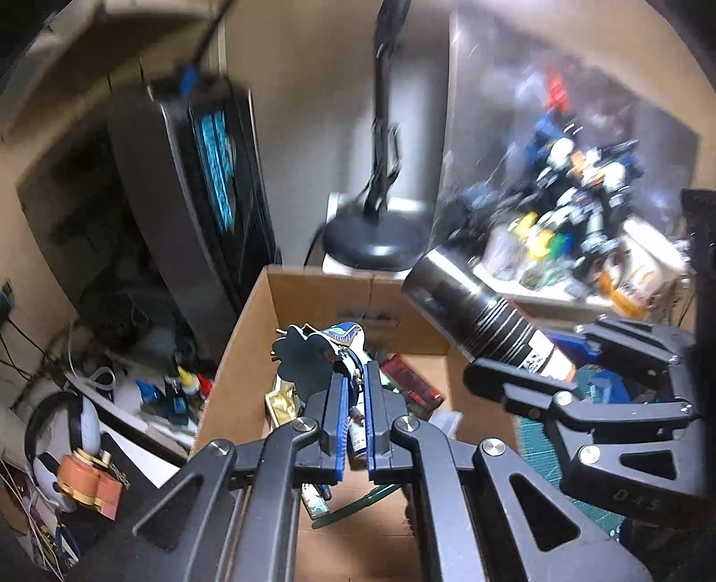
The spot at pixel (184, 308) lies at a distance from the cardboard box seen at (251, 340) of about 11 cm.
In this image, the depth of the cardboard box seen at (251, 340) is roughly 29 cm.
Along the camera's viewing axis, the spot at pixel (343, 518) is 25 cm out.
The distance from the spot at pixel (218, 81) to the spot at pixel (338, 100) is 19 cm.
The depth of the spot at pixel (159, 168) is 18 cm.
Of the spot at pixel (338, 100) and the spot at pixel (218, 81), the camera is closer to the spot at pixel (218, 81).
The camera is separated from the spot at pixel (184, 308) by 30 cm.
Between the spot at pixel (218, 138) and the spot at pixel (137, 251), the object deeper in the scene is the spot at pixel (137, 251).
